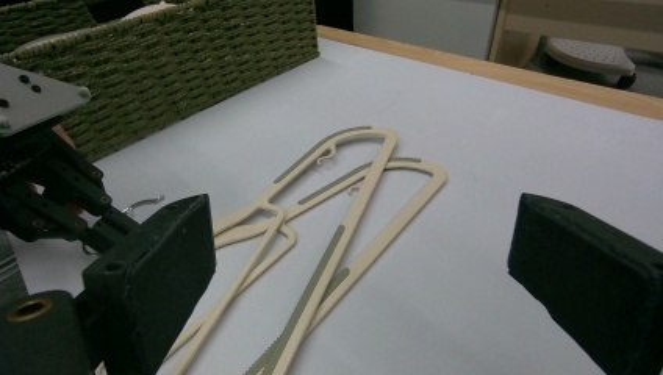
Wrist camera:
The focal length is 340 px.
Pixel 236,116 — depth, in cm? Depth: 41.4 centimeters.
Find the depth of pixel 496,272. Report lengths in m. Depth: 0.225 meters.
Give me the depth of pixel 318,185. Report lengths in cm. Close to 30.7 centimeters.
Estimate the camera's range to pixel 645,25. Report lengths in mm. Depth: 1051 millimeters.
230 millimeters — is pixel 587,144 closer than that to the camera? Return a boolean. False
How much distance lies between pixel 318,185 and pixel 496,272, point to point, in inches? Roughly 6.2 inches.
